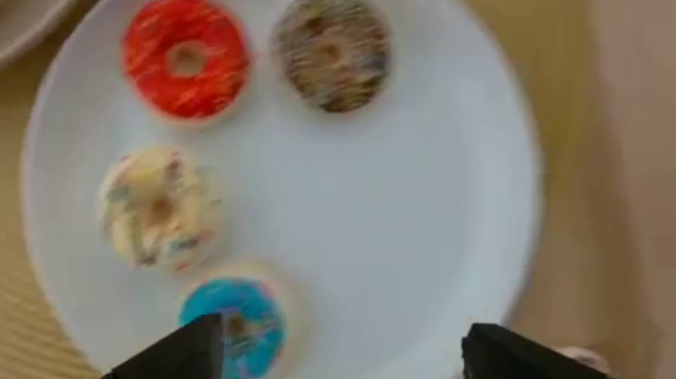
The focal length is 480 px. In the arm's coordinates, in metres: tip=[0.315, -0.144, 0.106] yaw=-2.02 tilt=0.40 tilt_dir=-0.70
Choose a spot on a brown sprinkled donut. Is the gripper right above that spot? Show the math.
Brown sprinkled donut: at (332, 49)
Spot straight below the gripper: (310, 310)
Error right in the image ~ 0.008 m
Error up in the image ~ 0.101 m
Image right, in the arm's axes = (cos(yaw), sin(yaw)) = (cos(-2.02), sin(-2.02)) = (-0.434, -0.901)
Image up, in the arm's axes = (-sin(yaw), cos(yaw)) = (0.901, -0.434)
Move = error right * image right + error up * image up = 0.008 * (-0.434, -0.901) + 0.101 * (0.901, -0.434) = (0.088, -0.051) m
Target = tip + move = (0.315, -0.144) + (0.088, -0.051) = (0.403, -0.195) m
Distance to move = sqrt(0.088**2 + (-0.051)**2) = 0.102 m
Lined up (within 0.02 m)? 0.102 >= 0.02, so no
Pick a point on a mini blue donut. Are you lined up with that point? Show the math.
Mini blue donut: at (236, 324)
Spot straight below the gripper: (310, 310)
Error right in the image ~ -0.029 m
Error up in the image ~ -0.004 m
Image right, in the arm's axes = (cos(yaw), sin(yaw)) = (cos(-2.02), sin(-2.02)) = (-0.434, -0.901)
Image up, in the arm's axes = (-sin(yaw), cos(yaw)) = (0.901, -0.434)
Move = error right * image right + error up * image up = -0.029 * (-0.434, -0.901) + (-0.004) * (0.901, -0.434) = (0.009, 0.028) m
Target = tip + move = (0.315, -0.144) + (0.009, 0.028) = (0.324, -0.116) m
Distance to move = sqrt(0.009**2 + 0.028**2) = 0.029 m
Lined up (within 0.02 m)? 0.029 >= 0.02, so no
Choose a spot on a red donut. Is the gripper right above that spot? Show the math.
Red donut: at (185, 53)
Spot straight below the gripper: (310, 310)
Error right in the image ~ -0.047 m
Error up in the image ~ 0.095 m
Image right, in the arm's axes = (cos(yaw), sin(yaw)) = (cos(-2.02), sin(-2.02)) = (-0.434, -0.901)
Image up, in the arm's axes = (-sin(yaw), cos(yaw)) = (0.901, -0.434)
Move = error right * image right + error up * image up = -0.047 * (-0.434, -0.901) + 0.095 * (0.901, -0.434) = (0.106, 0.001) m
Target = tip + move = (0.315, -0.144) + (0.106, 0.001) = (0.421, -0.143) m
Distance to move = sqrt(0.106**2 + 0.001**2) = 0.106 m
Lined up (within 0.02 m)? 0.106 >= 0.02, so no
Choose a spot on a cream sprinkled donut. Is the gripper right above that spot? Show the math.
Cream sprinkled donut: at (158, 207)
Spot straight below the gripper: (310, 310)
Error right in the image ~ -0.057 m
Error up in the image ~ 0.039 m
Image right, in the arm's axes = (cos(yaw), sin(yaw)) = (cos(-2.02), sin(-2.02)) = (-0.434, -0.901)
Image up, in the arm's axes = (-sin(yaw), cos(yaw)) = (0.901, -0.434)
Move = error right * image right + error up * image up = -0.057 * (-0.434, -0.901) + 0.039 * (0.901, -0.434) = (0.060, 0.034) m
Target = tip + move = (0.315, -0.144) + (0.060, 0.034) = (0.375, -0.110) m
Distance to move = sqrt(0.060**2 + 0.034**2) = 0.069 m
Lined up (within 0.02 m)? 0.069 >= 0.02, so no
